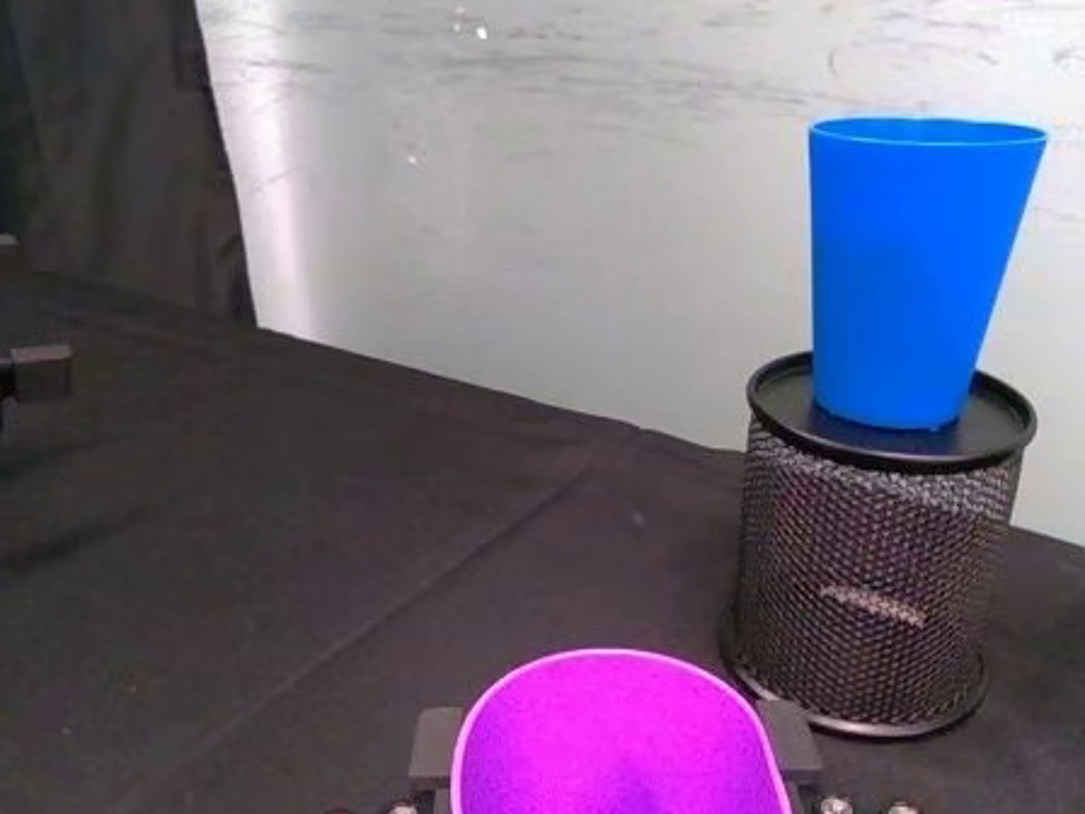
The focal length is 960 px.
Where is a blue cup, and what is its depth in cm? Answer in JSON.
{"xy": [916, 197], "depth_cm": 24.3}
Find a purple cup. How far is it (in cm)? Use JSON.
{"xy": [621, 807], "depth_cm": 16.7}
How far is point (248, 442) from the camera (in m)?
0.488
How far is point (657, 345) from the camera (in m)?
0.825
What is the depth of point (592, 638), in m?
0.343
